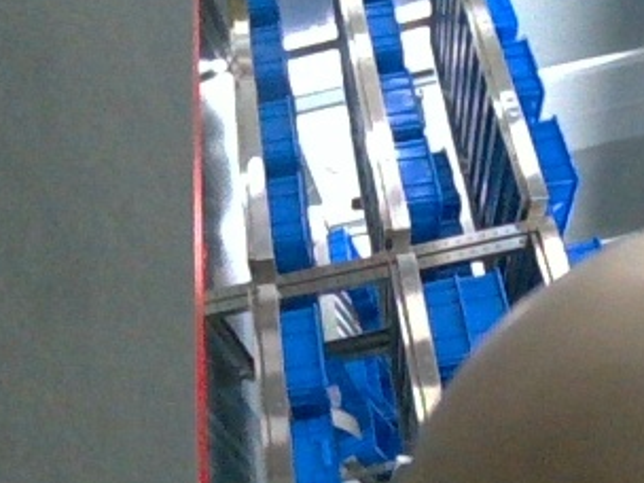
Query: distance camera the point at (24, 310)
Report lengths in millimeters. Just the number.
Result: 460
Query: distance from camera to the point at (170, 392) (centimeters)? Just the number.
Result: 65.3
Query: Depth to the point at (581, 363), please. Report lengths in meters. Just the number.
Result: 0.071
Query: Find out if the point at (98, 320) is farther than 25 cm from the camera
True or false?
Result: True.
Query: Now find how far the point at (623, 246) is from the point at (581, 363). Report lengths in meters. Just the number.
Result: 0.032
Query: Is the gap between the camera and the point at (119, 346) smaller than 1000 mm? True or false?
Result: True.
